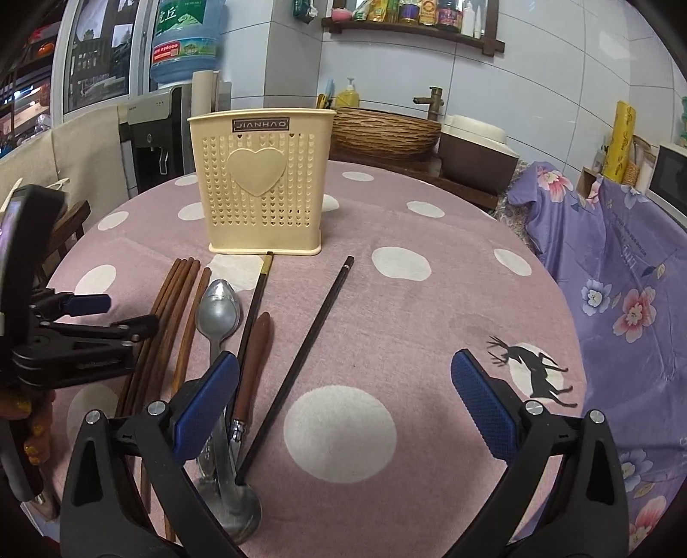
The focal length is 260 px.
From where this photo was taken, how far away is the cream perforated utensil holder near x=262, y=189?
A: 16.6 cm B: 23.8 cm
B
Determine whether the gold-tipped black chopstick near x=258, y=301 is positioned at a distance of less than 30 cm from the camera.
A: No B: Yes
B
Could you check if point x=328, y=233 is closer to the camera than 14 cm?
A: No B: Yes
A
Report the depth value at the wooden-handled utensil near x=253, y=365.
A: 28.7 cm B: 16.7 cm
B
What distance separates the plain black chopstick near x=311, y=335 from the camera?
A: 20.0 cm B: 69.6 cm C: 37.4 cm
A
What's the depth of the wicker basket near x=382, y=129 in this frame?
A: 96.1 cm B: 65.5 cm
B
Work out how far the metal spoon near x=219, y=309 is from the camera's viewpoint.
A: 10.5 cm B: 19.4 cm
B
